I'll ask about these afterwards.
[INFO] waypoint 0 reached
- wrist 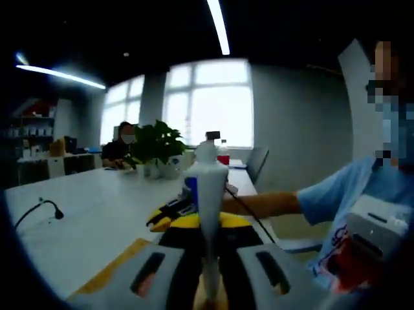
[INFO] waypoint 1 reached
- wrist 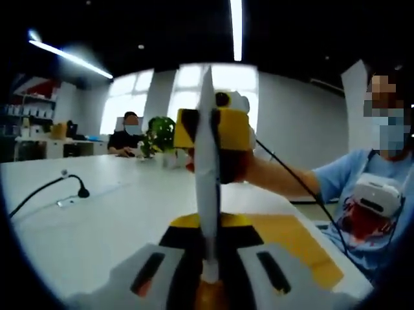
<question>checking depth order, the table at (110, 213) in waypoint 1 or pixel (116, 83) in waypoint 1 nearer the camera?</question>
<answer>the table at (110, 213) in waypoint 1</answer>
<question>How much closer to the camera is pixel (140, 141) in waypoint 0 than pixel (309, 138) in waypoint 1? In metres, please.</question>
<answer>1.30 m</answer>
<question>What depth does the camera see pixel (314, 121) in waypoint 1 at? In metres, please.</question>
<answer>2.04 m</answer>
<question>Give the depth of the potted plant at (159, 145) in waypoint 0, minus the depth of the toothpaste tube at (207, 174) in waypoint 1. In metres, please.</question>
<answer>0.72 m</answer>
